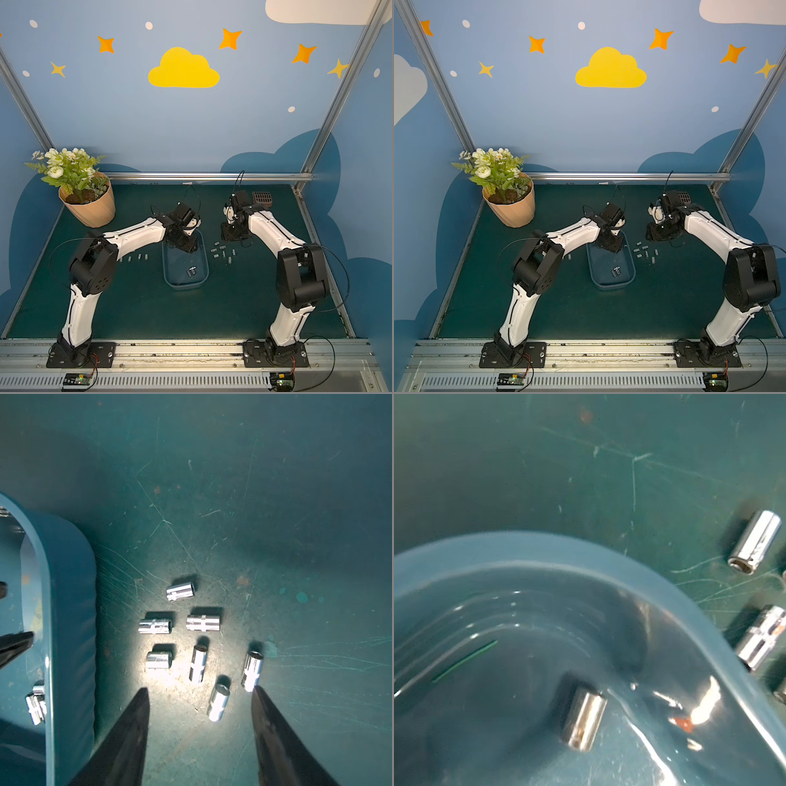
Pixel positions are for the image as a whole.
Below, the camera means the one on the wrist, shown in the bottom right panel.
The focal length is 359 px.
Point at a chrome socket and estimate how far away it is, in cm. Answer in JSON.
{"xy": [582, 718], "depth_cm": 12.6}
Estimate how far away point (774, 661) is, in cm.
14.9
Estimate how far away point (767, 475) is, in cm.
14.2
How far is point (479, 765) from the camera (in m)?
0.121
